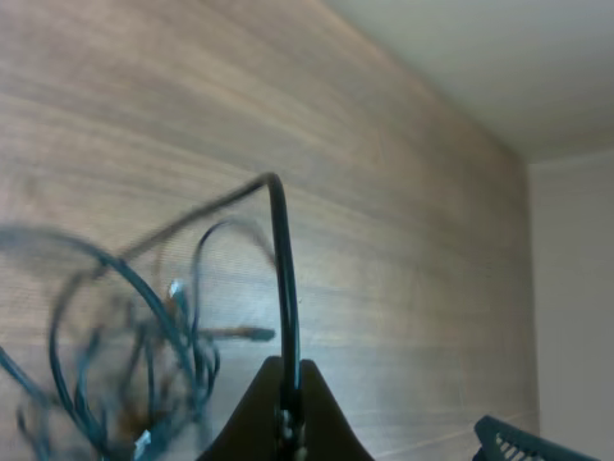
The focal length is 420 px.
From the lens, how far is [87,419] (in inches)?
10.33

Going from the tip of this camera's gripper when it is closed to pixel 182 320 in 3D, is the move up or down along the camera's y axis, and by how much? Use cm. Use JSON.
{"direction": "down", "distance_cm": 3.5}

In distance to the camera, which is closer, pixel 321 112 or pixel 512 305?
pixel 321 112

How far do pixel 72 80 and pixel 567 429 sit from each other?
0.954m

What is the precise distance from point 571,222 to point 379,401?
616mm

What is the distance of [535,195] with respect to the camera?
89.7 cm

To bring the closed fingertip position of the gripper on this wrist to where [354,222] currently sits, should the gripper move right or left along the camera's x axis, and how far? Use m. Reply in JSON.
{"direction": "right", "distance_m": 0.058}

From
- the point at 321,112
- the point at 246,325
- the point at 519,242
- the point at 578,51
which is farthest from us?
the point at 519,242

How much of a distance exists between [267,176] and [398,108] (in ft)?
0.869

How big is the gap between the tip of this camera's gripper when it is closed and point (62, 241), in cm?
23.0

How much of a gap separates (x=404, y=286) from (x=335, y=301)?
5.27 inches

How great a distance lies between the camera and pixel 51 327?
254mm

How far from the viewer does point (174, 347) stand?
1.015 ft

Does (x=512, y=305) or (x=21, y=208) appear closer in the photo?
(x=21, y=208)

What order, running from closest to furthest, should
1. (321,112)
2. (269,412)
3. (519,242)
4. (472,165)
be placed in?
(269,412) < (321,112) < (472,165) < (519,242)

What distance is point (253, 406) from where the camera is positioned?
2.65 inches

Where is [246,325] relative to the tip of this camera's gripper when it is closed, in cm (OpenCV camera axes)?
(-4.9, 4.8, 26.2)

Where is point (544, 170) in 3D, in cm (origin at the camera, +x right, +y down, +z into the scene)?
(50.4, -12.7, 89.3)

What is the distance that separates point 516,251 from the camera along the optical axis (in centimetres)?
81.9

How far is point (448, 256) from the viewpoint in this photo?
62.2 centimetres

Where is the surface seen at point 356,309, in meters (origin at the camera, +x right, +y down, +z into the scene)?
(0.054, 0.087, 0.462)

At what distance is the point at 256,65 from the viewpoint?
1.303 ft

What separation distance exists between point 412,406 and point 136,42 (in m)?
0.492

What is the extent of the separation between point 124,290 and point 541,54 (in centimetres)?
60.1

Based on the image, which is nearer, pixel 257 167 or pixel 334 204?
pixel 257 167

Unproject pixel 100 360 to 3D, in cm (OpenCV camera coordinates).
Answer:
(-13.8, 8.7, 27.2)

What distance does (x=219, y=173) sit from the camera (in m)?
0.354
